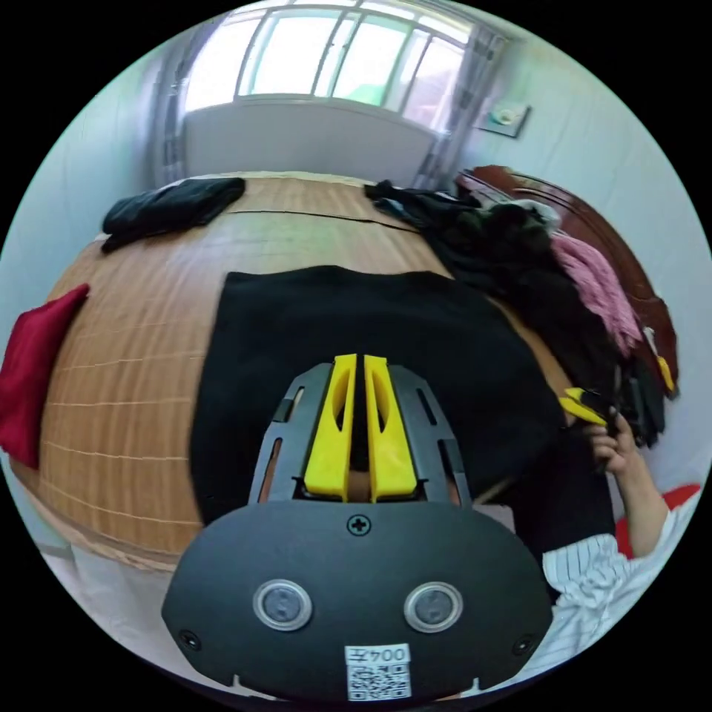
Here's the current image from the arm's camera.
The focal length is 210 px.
what is distance of the spot at pixel [246, 334] to the camera
(Unit: m) Digits only.
=> 0.231
Depth reading at the spot at pixel [429, 535] (m)? Digits only.
=> 0.042
Work out how far the spot at pixel [322, 257] is from the camera's viewpoint. (Unit: m) Digits only.
=> 0.415
What distance separates the spot at pixel [222, 470] from the camera (m)? Digits only.
=> 0.149
Give me the range from the camera to the spot at pixel [430, 512]. (Unit: m) Digits only.
=> 0.047
